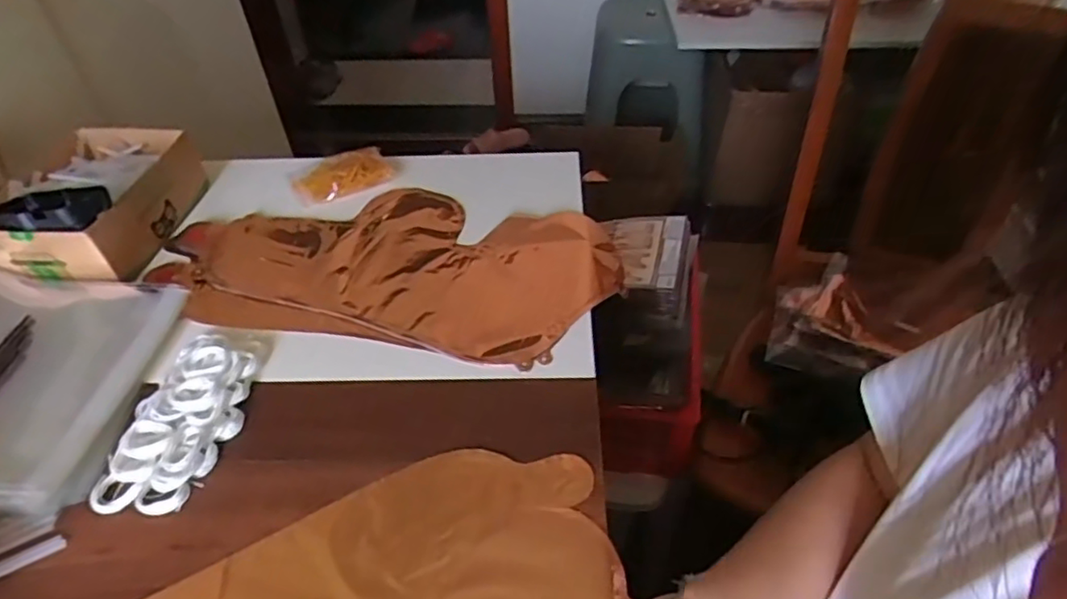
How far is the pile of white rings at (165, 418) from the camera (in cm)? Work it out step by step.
Endpoints: (227, 338), (99, 514)
True size: about 16.5 cm
Size in pixels = sqrt((227 - 99)^2 + (514 - 338)^2) = 218 px
Focal length: about 620 px
Depth = focal length * true size / size in pixels = 620 * 16.5 / 218 = 46.9 cm
